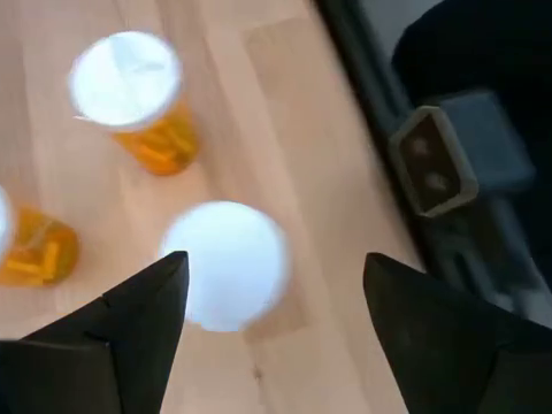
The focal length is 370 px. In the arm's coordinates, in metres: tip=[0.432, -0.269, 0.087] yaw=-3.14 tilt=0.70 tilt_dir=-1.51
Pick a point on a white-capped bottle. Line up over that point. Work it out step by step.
White-capped bottle: pixel (220, 280)
Going straight down, the gripper lands at: (274, 285)
Gap right in the image ≈ -0.018 m
Gap up in the image ≈ 0.002 m
Image right, in the arm's axes = (cos(yaw), sin(yaw)) = (cos(-3.14), sin(-3.14)) = (-1.000, -0.002)
Image up, in the arm's axes = (-sin(yaw), cos(yaw)) = (0.002, -1.000)
Move = gap right * image right + gap up * image up = -0.018 * (-1.000, -0.002) + 0.002 * (0.002, -1.000) = (0.018, -0.002) m
Target = tip + move = (0.432, -0.269) + (0.018, -0.002) = (0.450, -0.271) m
Distance to move = sqrt(0.018^2 + (-0.002)^2) = 0.018 m
Lined up already (within 0.02 m)? 0.018 < 0.02, so yes
